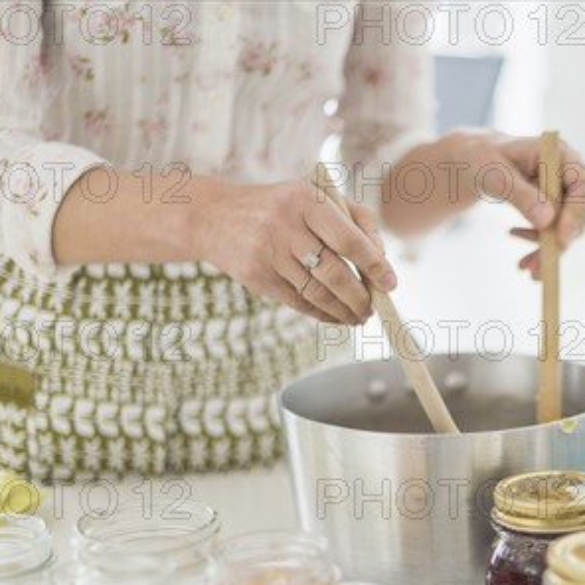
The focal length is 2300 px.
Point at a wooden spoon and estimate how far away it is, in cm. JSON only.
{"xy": [550, 285], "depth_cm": 141.6}
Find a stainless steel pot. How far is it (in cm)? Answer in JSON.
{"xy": [425, 473], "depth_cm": 132.0}
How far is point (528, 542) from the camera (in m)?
1.27
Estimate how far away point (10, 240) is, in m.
1.45
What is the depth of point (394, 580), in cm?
136.7
